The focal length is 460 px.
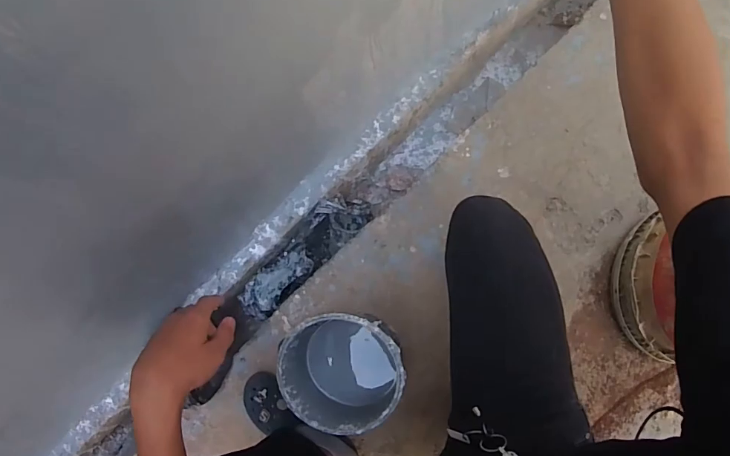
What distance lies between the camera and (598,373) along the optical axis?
0.76 m

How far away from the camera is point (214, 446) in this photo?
81.1 centimetres

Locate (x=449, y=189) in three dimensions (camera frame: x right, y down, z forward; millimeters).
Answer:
(160, -72, 849)

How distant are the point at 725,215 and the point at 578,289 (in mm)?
624

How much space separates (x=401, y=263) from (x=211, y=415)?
0.50 m

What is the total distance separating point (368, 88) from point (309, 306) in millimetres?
416

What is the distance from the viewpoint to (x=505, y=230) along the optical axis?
603 millimetres

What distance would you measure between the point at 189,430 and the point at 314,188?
1.897 ft

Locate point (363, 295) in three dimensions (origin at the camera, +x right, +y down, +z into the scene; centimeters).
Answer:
(-0.4, 12.4, 83.6)

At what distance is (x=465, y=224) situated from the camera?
2.127ft

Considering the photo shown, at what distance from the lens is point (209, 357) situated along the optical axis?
0.38 meters

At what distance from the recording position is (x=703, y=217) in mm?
219

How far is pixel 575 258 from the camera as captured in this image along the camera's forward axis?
79.2 cm

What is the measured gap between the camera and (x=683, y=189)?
0.23m

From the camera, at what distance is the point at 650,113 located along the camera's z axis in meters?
0.25

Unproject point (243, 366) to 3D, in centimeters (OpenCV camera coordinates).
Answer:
(-24.2, 27.5, 84.5)
